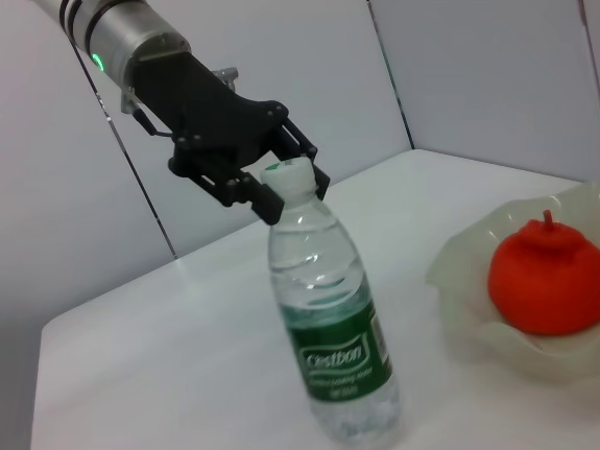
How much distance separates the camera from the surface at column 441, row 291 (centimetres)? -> ~47.2 cm
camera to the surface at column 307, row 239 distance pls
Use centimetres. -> ~39.1 cm
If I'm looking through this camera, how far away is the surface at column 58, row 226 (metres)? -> ~0.865 m
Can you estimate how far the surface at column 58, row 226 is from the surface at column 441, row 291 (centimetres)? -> ~58.7 cm
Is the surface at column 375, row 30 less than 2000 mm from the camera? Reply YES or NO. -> YES
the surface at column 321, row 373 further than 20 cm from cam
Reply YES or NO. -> YES
